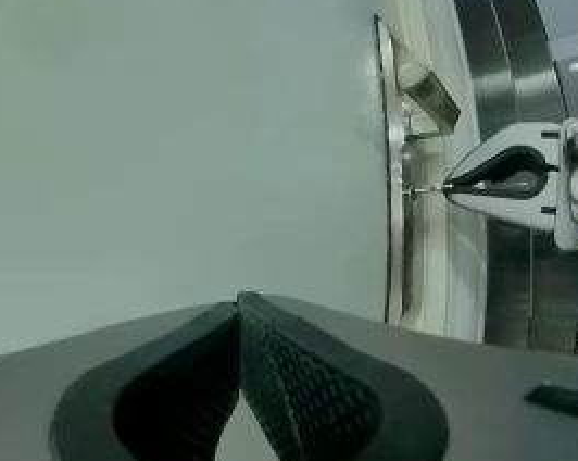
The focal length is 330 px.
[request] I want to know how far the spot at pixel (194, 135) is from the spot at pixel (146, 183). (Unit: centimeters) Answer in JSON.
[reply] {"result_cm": 3.5}
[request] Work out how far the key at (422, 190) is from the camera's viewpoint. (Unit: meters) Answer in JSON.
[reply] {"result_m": 0.365}
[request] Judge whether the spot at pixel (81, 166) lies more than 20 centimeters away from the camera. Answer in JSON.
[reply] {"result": false}
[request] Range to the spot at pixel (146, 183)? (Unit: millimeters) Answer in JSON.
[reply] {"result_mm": 132}
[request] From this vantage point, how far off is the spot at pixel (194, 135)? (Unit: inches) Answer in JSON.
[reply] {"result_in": 5.9}
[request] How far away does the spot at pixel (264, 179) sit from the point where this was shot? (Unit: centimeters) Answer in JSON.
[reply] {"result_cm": 18.9}
